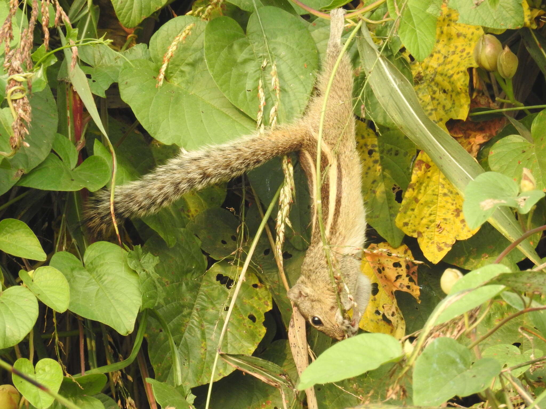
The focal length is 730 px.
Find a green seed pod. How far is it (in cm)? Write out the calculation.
Position in the image: (487, 52)
Edge pixels: (485, 70), (489, 34)
Size in pixels = √((489 - 485)² + (70 - 34)²) = 36 px
Actual size ≈ 2.2 cm
Depth = focal length × actual size / size in pixels = 730 × 2.2 / 36 = 44.6 cm
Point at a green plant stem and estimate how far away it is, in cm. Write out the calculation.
Position in the image: (319, 164)
Edge pixels: (343, 314), (360, 20)
Size in pixels = √((360 - 343)² + (314 - 20)²) = 294 px
Actual size ≈ 16.7 cm
Depth = focal length × actual size / size in pixels = 730 × 16.7 / 294 = 41.5 cm
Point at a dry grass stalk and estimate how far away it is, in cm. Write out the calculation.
Position in the image: (285, 169)
Edge pixels: (274, 61), (280, 261)
Size in pixels = √((280 - 274)² + (261 - 61)²) = 200 px
Actual size ≈ 12.2 cm
Depth = focal length × actual size / size in pixels = 730 × 12.2 / 200 = 44.5 cm
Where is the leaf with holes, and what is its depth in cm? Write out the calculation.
Position in the image: (202, 311)
Edge pixels: (187, 230), (215, 379)
Size in pixels = √((215 - 187)² + (379 - 230)²) = 152 px
Actual size ≈ 10.3 cm
Depth = focal length × actual size / size in pixels = 730 × 10.3 / 152 = 49.5 cm
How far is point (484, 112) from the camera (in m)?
0.475
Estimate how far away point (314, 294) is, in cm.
49.1
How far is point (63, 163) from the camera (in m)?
0.452
